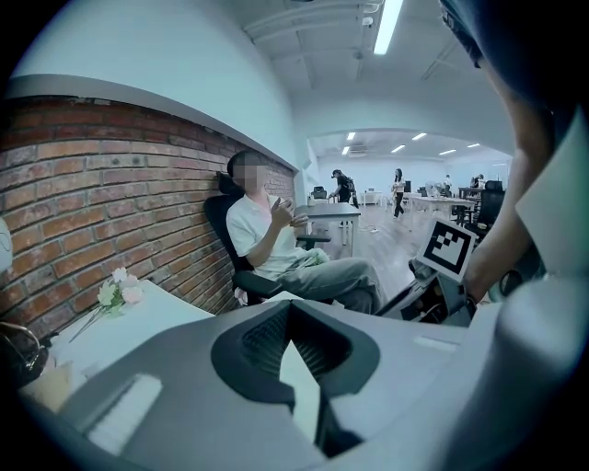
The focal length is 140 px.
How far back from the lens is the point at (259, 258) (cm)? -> Approximately 69.3 centimeters.
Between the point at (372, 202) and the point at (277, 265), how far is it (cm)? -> Approximately 560.9 centimeters.
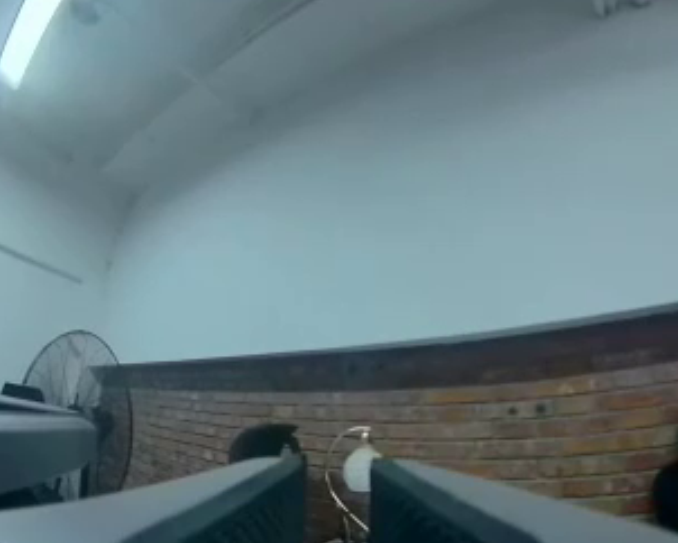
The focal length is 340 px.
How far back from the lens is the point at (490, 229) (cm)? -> Approximately 105.7 centimeters.
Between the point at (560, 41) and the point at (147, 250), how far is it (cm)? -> Approximately 297.2 centimeters.
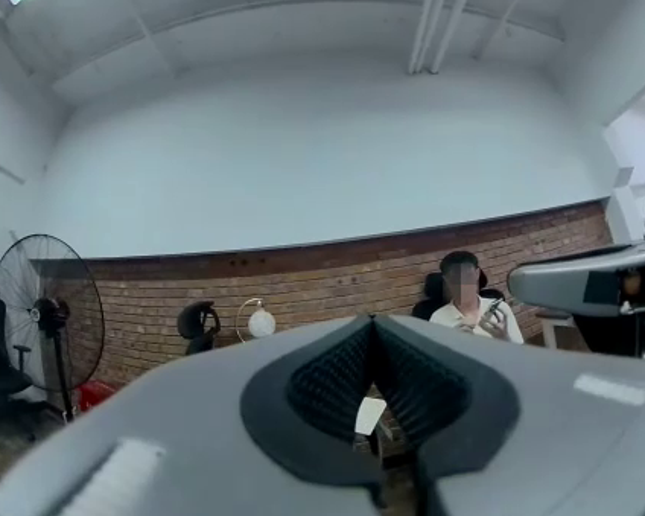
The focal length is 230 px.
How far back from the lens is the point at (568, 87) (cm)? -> Approximately 112.3 centimeters.
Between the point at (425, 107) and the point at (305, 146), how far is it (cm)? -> Approximately 98.0 centimeters.
